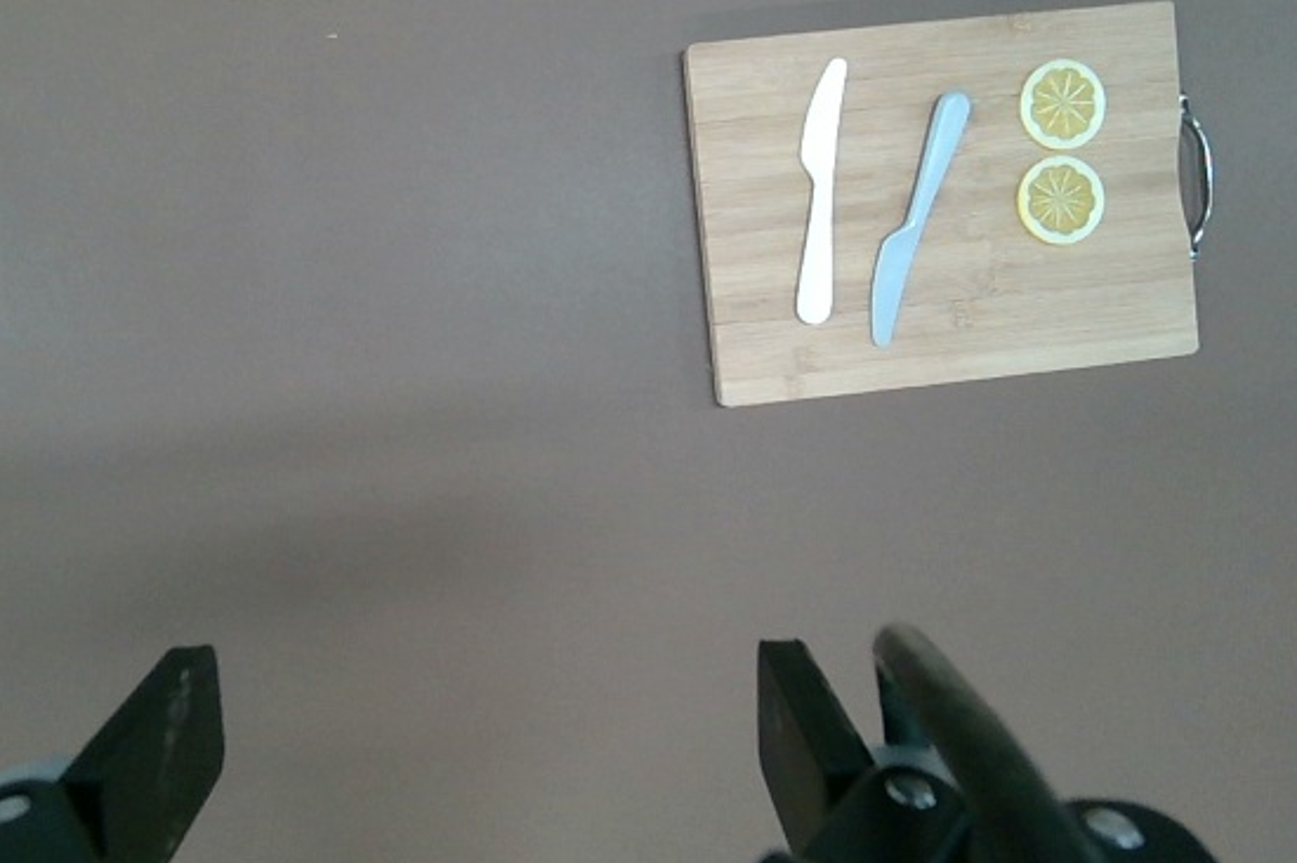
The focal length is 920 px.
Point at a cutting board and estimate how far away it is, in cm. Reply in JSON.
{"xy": [1001, 302], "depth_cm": 60.1}
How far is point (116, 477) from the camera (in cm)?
59.8
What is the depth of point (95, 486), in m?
0.597
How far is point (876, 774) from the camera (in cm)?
10.8
